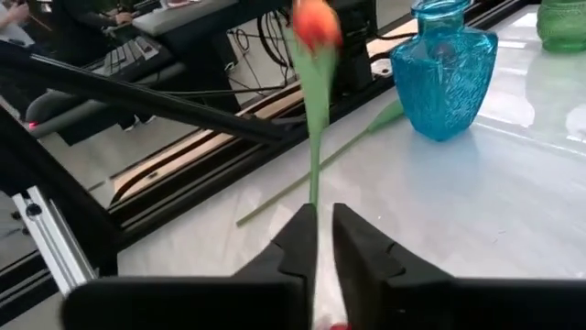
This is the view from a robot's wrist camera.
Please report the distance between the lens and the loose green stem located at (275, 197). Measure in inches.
12.2
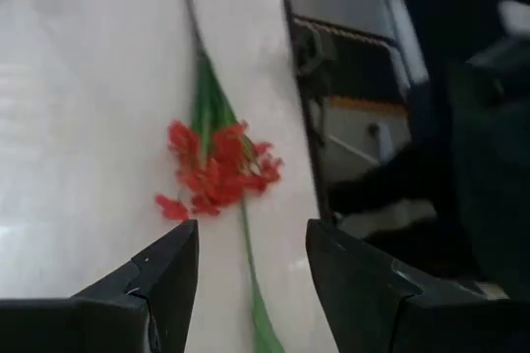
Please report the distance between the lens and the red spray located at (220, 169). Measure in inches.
11.7
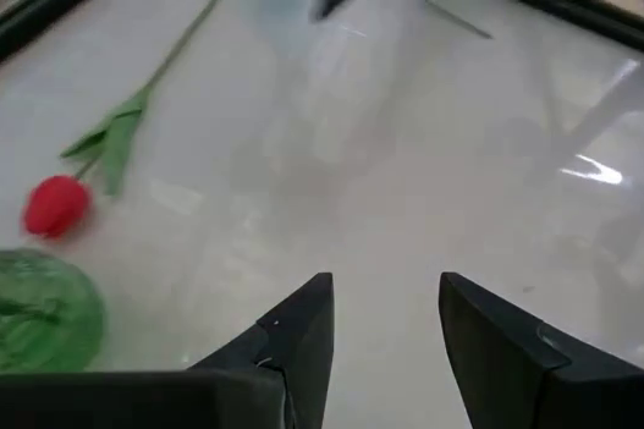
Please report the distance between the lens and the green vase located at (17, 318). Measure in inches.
7.2
